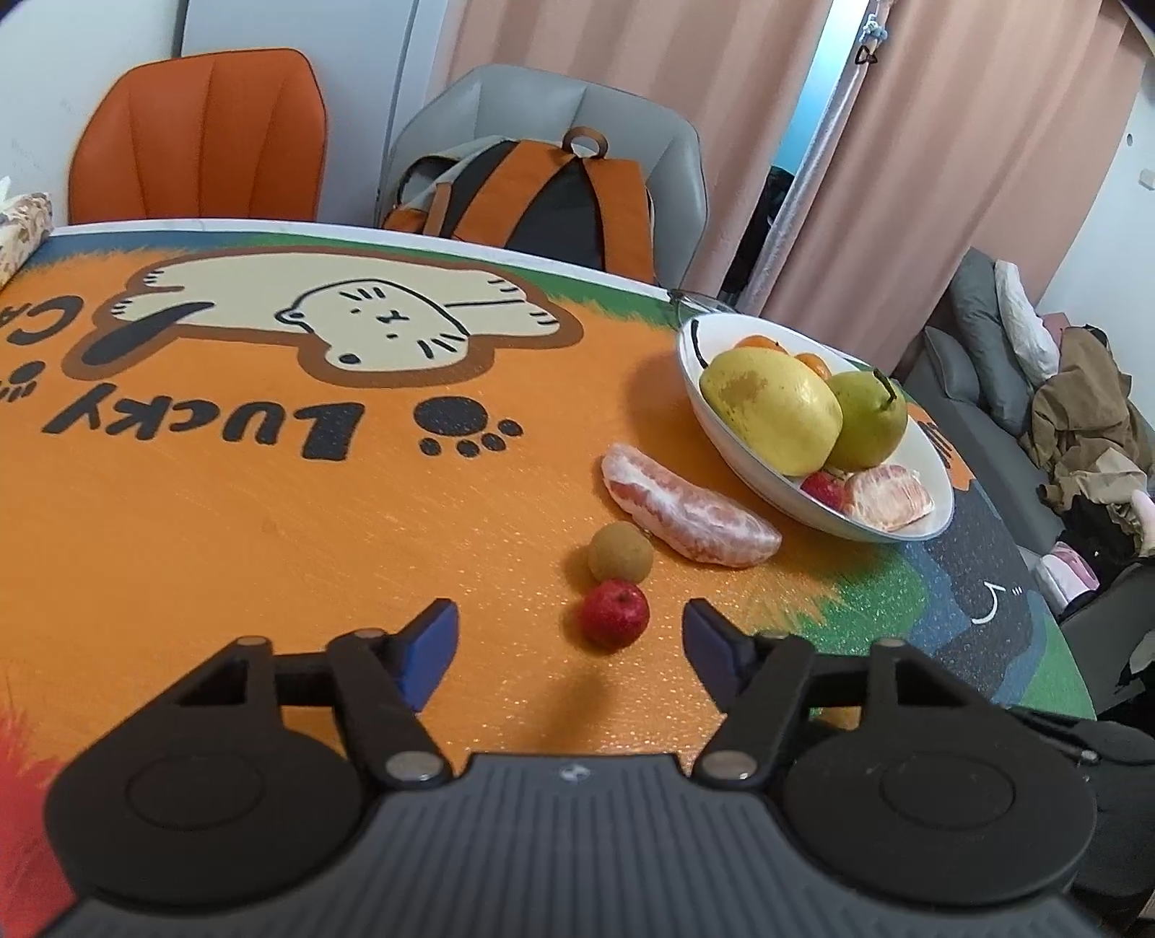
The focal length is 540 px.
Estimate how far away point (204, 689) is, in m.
0.07
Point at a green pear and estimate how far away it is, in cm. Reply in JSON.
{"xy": [872, 405], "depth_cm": 25.8}
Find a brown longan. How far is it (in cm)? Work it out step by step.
Pixel: (619, 552)
Endpoints: (587, 550), (653, 554)
Apparent size = sqrt((653 - 587)^2 + (554 - 550)^2) = 66 px
Real size: about 2.5 cm
Distance = focal length * real size / apparent size = 540 * 2.5 / 66 = 20.5 cm
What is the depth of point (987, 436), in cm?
144.3
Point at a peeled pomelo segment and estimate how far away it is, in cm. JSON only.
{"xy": [888, 499], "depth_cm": 26.8}
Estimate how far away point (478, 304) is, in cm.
34.9
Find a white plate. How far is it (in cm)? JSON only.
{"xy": [712, 333], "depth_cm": 33.5}
